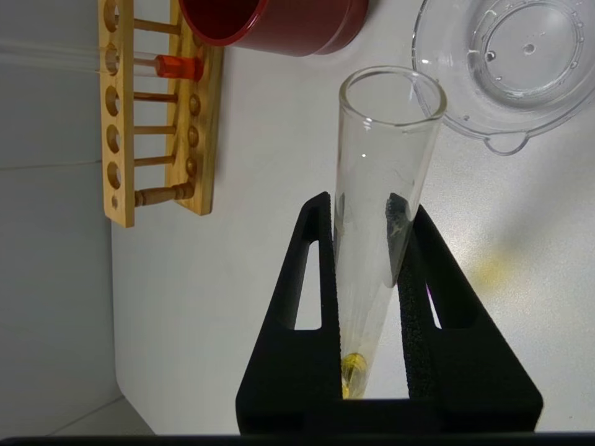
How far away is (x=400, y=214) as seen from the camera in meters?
0.099

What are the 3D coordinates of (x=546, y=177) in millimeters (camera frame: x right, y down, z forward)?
(129, -24, 196)

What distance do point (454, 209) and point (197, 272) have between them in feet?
0.981

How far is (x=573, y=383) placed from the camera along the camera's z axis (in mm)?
205

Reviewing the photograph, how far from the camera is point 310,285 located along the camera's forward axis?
328 millimetres

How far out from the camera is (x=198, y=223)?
424 mm

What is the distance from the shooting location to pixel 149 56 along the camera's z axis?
1.083 feet

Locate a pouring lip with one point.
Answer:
[393,122]

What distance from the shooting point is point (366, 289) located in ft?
0.385

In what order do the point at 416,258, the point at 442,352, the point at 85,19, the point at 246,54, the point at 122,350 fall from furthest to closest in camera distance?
the point at 122,350 → the point at 85,19 → the point at 246,54 → the point at 416,258 → the point at 442,352

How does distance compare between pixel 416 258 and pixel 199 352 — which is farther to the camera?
pixel 199 352

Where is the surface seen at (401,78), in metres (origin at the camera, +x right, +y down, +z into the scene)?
(0.025, -0.034, 0.093)

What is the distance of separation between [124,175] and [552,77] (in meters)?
0.296

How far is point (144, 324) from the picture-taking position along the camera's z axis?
563 millimetres

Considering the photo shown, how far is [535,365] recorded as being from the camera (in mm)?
218

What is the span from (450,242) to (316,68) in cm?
15.3

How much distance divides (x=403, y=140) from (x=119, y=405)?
77.9 cm

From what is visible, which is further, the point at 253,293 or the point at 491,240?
the point at 253,293
